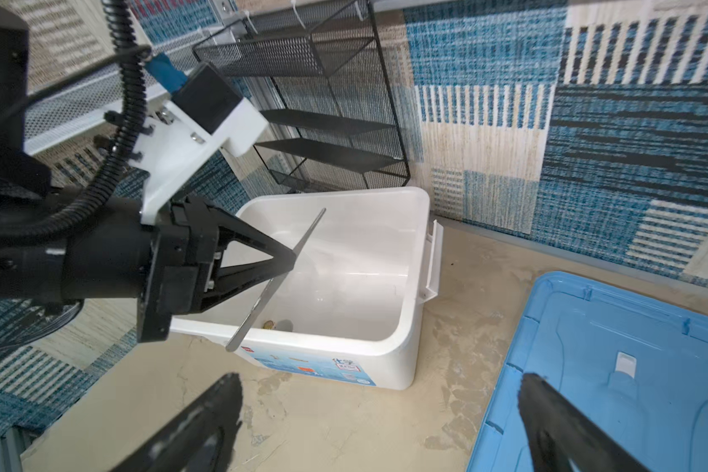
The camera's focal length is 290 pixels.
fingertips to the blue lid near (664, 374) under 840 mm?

yes

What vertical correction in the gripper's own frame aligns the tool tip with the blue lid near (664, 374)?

down: 206 mm

